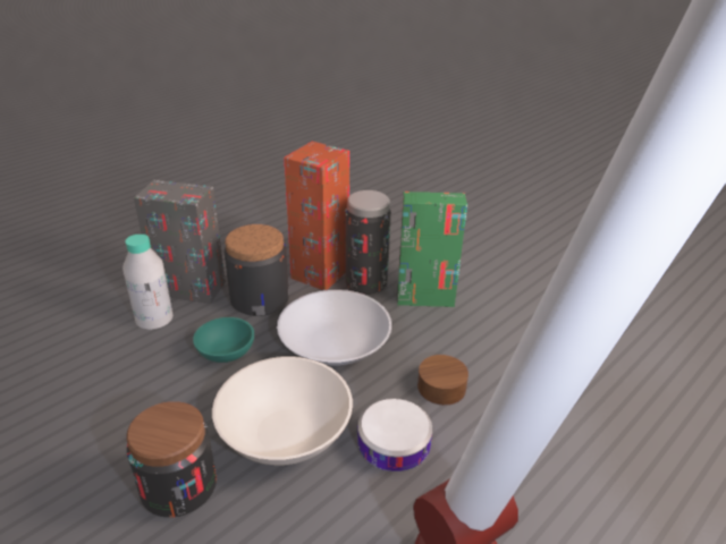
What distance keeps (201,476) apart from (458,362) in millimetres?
349

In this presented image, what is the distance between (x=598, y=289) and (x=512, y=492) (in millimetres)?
225

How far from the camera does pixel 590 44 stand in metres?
2.286

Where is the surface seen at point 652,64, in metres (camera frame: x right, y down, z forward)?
(0.977, -0.702, 2.087)

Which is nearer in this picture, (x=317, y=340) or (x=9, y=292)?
(x=317, y=340)

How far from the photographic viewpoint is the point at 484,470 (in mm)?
454

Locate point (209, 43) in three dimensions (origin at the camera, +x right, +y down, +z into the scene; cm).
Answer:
(-54.8, -81.6, 220.8)

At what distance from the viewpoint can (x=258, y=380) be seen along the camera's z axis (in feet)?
2.515

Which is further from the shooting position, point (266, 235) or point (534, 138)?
point (534, 138)

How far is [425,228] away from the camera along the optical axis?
2.857ft

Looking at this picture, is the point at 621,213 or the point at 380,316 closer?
the point at 621,213

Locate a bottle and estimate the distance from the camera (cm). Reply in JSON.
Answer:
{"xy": [146, 283], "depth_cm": 85.0}

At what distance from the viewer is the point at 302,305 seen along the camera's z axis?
35.50 inches

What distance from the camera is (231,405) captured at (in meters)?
0.736

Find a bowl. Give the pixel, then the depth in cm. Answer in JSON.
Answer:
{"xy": [224, 339], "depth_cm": 87.0}

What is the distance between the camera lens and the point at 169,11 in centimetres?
262.5

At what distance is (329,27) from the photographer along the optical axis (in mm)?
2438

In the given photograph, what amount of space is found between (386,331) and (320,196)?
0.701ft

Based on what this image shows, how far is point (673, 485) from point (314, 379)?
42.5 centimetres
